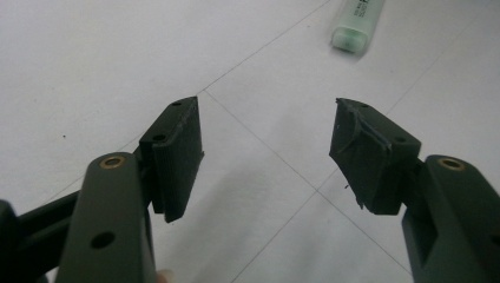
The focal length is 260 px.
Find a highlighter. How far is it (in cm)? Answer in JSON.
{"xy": [359, 18], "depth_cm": 17.1}
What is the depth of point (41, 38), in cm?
18.7
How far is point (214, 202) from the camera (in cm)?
12.9
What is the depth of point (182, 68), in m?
0.172
